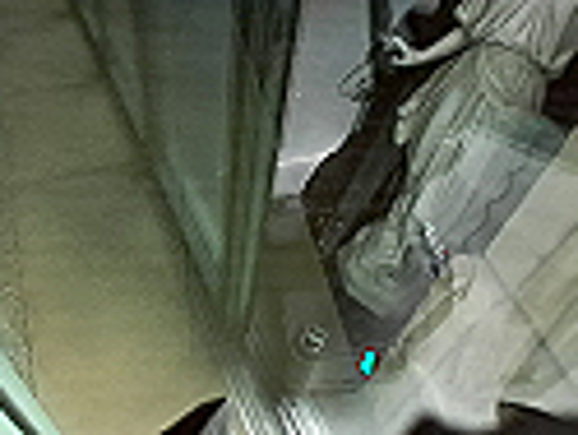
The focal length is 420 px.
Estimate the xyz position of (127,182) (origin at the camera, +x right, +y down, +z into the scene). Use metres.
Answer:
(-0.644, -0.138, 1.703)

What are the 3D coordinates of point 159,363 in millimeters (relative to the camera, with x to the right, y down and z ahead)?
(-416, 472, 1371)

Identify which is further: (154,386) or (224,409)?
(154,386)

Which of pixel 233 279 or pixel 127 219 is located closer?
pixel 233 279

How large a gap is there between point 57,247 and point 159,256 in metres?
0.349

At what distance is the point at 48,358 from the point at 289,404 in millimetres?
753

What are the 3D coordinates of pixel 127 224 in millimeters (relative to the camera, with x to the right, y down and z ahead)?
(-625, 27, 1654)

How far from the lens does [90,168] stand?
165.0 cm

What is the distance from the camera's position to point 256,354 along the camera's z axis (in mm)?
1262

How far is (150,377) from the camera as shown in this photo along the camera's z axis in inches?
52.62

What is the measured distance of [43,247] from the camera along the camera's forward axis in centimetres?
151.4

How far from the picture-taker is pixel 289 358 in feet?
3.864

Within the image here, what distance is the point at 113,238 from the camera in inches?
63.77

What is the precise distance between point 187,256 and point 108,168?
0.485m

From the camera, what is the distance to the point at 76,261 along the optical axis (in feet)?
5.069

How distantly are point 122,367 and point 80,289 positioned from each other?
0.322 metres

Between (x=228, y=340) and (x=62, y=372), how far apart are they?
20.07 inches

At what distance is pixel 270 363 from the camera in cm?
125.2

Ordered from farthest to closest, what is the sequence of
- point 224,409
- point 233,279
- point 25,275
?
point 25,275 > point 233,279 > point 224,409

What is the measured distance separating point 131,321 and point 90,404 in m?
0.279

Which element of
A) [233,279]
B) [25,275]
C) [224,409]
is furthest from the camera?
[25,275]

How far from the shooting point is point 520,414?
0.344 ft
